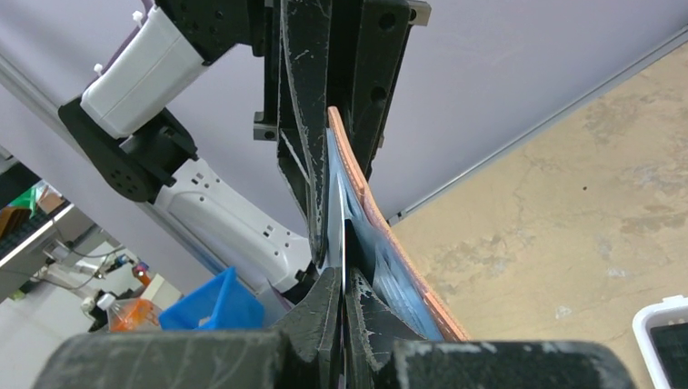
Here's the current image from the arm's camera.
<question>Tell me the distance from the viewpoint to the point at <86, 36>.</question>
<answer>about 655 millimetres</answer>
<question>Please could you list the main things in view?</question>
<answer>Robot arm, black grippers, thin flexible item, blue bin, bottle, pale wall, tan surface, white-edged object with a dark face</answer>
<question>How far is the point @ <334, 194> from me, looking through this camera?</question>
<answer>about 152 millimetres</answer>
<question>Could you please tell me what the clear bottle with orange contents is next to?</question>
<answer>It is next to a bright blue plastic bin.</answer>
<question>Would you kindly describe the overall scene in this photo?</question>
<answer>The view looks past dark gripper fingers towards a thin, flexible item with an orange-brown edge, held near another black gripper. A white and black robot arm reaches in from the upper left, in front of a plain pale wall. A worn tan surface lies to the right, and assorted items are cluttered at the lower left.</answer>
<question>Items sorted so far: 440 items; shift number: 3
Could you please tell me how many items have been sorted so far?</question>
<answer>So far, 440 items have been sorted.</answer>
